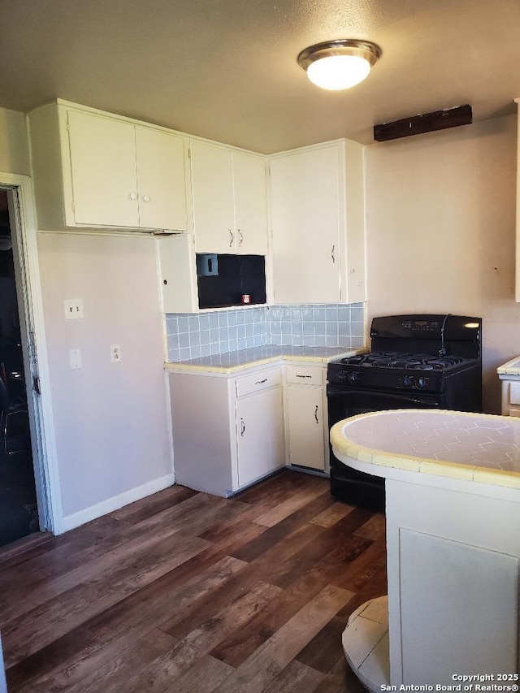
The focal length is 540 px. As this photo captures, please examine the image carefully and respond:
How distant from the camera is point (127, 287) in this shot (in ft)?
11.5

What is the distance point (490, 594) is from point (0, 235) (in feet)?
15.9

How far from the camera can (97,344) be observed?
333cm

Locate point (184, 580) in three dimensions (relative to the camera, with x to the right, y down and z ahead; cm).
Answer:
(-37, 115, 263)

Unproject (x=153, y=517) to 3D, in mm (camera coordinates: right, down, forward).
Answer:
(-660, 1063, 3342)

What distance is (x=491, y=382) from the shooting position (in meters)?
3.53

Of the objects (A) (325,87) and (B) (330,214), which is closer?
(A) (325,87)

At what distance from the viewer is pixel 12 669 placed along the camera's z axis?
2.07 m

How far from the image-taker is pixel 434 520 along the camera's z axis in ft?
5.21

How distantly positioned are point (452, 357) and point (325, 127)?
1.69 metres

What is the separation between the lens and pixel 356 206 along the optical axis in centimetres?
390

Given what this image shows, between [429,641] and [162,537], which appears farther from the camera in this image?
[162,537]

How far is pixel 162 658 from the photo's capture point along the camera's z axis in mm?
2086

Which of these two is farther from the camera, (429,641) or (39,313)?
(39,313)

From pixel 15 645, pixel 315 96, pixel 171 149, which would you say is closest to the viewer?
pixel 15 645

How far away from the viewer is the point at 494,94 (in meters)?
2.89

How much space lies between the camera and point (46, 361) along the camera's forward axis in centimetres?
307

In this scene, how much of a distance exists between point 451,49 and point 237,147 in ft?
5.93

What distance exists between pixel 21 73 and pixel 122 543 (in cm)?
241

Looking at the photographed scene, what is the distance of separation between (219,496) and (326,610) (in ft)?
4.61

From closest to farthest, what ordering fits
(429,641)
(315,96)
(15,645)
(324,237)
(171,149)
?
(429,641), (15,645), (315,96), (171,149), (324,237)

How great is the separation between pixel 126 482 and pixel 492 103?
321 centimetres

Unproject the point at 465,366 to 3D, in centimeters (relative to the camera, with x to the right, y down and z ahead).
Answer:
(128, 13, 333)
